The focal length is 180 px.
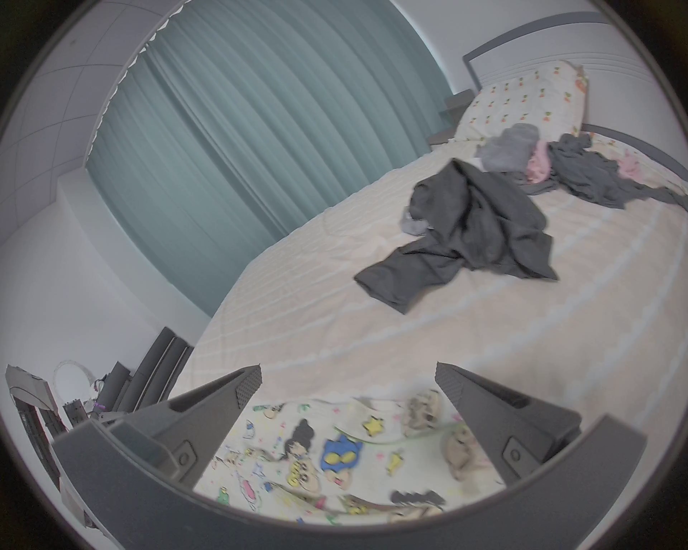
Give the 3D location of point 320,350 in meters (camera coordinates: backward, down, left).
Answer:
(-0.300, 0.126, 0.039)

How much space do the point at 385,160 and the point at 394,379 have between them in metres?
1.394

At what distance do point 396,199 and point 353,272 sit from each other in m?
0.343

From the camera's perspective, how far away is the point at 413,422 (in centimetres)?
15.1

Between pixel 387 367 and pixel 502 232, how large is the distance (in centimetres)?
21.8

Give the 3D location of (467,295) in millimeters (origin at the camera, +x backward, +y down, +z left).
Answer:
(-218, 27, -164)

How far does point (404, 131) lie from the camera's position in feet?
3.514

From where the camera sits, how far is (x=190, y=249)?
153.0cm

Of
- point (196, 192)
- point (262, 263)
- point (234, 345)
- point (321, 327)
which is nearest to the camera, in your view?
point (321, 327)

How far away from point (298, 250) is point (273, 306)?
13.48 inches

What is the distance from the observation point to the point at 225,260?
64.33 inches

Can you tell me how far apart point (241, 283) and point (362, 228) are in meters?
0.844

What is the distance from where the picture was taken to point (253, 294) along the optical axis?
740mm

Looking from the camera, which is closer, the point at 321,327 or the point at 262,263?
the point at 321,327

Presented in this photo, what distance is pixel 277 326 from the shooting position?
1.432 feet

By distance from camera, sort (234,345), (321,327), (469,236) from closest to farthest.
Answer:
1. (469,236)
2. (321,327)
3. (234,345)

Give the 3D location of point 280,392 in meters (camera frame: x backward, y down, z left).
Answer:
(-0.274, 0.197, 0.107)

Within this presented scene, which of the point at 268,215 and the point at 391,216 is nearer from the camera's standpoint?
the point at 391,216

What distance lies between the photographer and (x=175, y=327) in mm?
1609

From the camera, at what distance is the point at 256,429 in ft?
0.742

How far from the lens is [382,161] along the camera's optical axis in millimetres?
1193

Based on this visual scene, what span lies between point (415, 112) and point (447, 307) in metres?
1.506

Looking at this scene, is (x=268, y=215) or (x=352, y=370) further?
(x=268, y=215)
